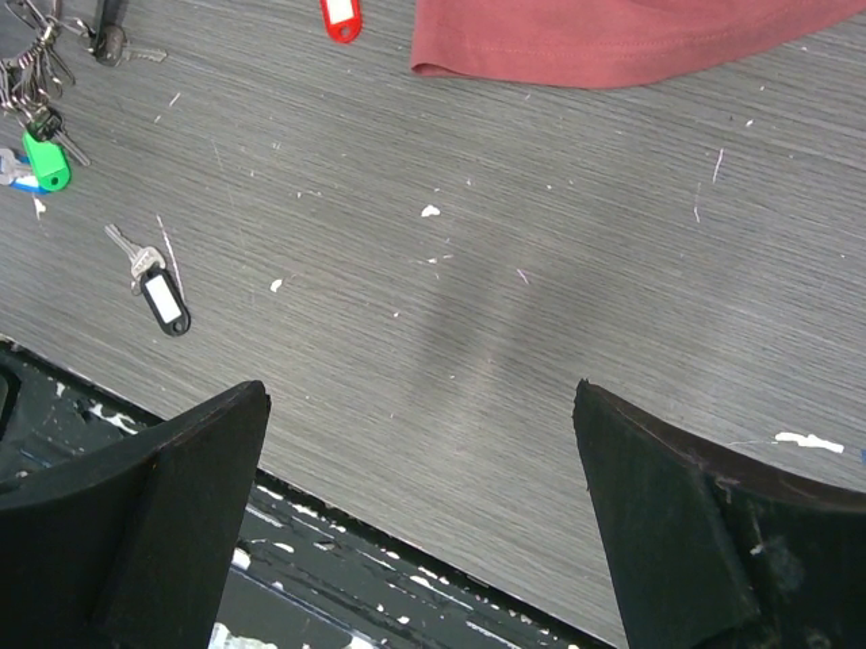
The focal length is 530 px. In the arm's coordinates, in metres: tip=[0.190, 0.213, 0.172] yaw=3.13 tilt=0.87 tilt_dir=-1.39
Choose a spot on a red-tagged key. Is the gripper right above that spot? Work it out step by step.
Red-tagged key: pixel (347, 23)
Going straight down, the gripper lands at: (485, 355)
Error right in the picture ≈ -0.079 m
Error up in the picture ≈ 0.192 m
Picture right, in the arm's axes = (cos(yaw), sin(yaw)) = (cos(3.13), sin(3.13)) = (-1.000, 0.012)
Picture up, in the arm's axes = (-sin(yaw), cos(yaw)) = (-0.012, -1.000)
Move = error right × picture right + error up × picture up = -0.079 × (-1.000, 0.012) + 0.192 × (-0.012, -1.000) = (0.077, -0.193) m
Target = tip + move = (0.190, 0.213) + (0.077, -0.193) = (0.267, 0.020) m
Distance to move = √(0.077² + (-0.193)²) = 0.208 m
Lined up (within 0.02 m)? 0.208 ≥ 0.02, so no
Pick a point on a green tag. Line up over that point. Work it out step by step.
Green tag: pixel (46, 156)
Going straight down, the gripper lands at: (485, 355)
Error right in the picture ≈ -0.295 m
Error up in the picture ≈ 0.132 m
Picture right, in the arm's axes = (cos(yaw), sin(yaw)) = (cos(3.13), sin(3.13)) = (-1.000, 0.012)
Picture up, in the arm's axes = (-sin(yaw), cos(yaw)) = (-0.012, -1.000)
Move = error right × picture right + error up × picture up = -0.295 × (-1.000, 0.012) + 0.132 × (-0.012, -1.000) = (0.293, -0.136) m
Target = tip + move = (0.190, 0.213) + (0.293, -0.136) = (0.483, 0.077) m
Distance to move = √(0.293² + (-0.136)²) = 0.323 m
Lined up already (within 0.02 m)? 0.323 ≥ 0.02, so no
